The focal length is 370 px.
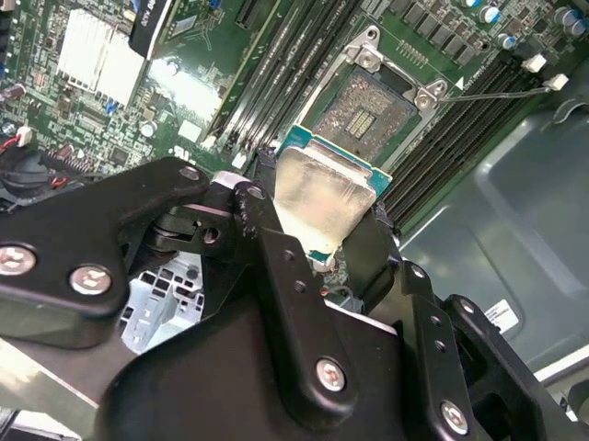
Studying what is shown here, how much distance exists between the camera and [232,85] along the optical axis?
0.660 ft

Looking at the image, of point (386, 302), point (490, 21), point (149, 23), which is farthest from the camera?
point (490, 21)

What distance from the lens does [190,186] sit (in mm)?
99

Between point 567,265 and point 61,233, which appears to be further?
point 567,265

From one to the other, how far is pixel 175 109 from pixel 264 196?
0.530ft

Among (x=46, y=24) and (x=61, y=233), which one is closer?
(x=61, y=233)

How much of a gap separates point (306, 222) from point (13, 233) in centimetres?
10.6

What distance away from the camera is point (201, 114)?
245mm

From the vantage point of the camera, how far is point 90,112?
0.803 ft

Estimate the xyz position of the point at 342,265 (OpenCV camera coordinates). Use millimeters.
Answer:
(44, 41, 321)

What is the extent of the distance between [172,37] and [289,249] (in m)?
0.130

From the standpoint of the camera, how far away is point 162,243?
98 millimetres

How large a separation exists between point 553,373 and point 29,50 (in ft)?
1.083

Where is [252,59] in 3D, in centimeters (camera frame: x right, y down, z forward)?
(-2.2, -8.9, 20.3)

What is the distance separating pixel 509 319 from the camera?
0.621 feet

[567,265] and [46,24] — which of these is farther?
[46,24]

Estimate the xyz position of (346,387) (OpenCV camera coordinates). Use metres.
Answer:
(0.009, 0.028, 0.061)

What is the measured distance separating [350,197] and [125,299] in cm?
9.9

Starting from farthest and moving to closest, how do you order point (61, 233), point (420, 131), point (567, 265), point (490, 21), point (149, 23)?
point (420, 131) → point (490, 21) → point (567, 265) → point (149, 23) → point (61, 233)

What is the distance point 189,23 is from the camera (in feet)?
0.590

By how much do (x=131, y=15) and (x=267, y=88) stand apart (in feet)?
0.288

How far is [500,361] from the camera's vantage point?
0.093 m

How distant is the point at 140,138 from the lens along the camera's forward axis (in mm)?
256
